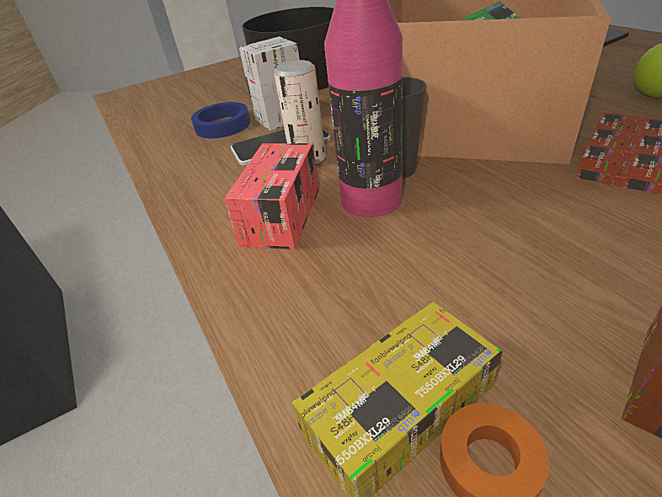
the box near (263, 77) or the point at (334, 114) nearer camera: the point at (334, 114)
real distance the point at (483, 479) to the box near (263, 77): 0.61 metres
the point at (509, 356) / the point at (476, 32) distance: 0.36 metres
